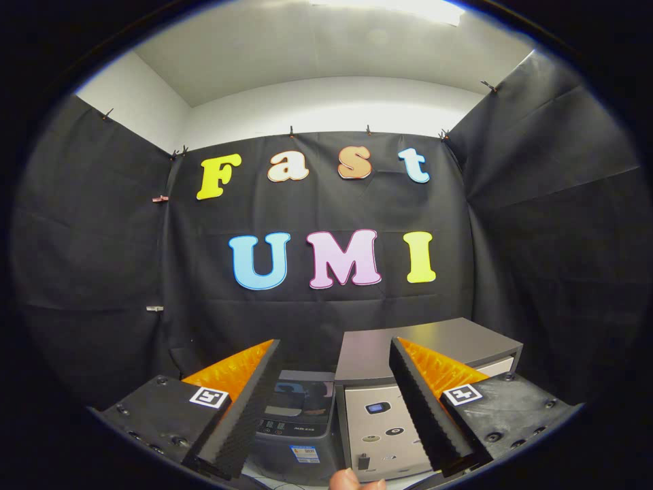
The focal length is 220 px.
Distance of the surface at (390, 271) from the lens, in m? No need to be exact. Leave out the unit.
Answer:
1.08
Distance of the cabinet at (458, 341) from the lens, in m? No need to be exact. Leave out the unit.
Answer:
0.39
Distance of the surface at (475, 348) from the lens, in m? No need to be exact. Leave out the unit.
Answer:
0.33
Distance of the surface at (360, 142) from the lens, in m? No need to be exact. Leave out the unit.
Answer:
1.22
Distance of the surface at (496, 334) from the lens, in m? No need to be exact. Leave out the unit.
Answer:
0.36
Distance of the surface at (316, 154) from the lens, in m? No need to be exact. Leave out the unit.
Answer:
1.21
